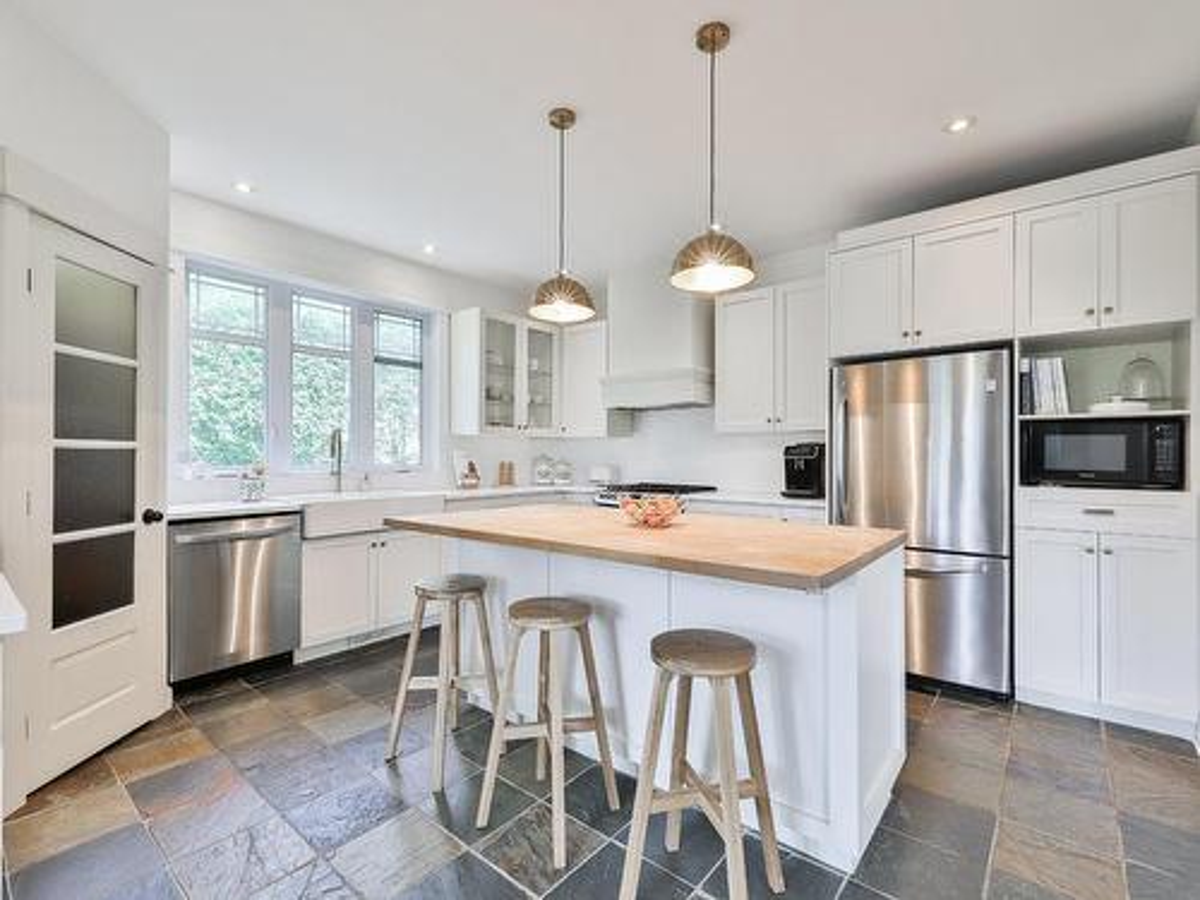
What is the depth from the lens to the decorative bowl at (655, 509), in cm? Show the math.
Edges: (619, 511), (683, 511)
True size across the view ≈ 25.2 cm
Size in pixels = 683 - 619 = 64 px
Focal length ≈ 590 px
Depth = focal length · true size / size in pixels = 590 · 25.2 / 64 = 232.3 cm
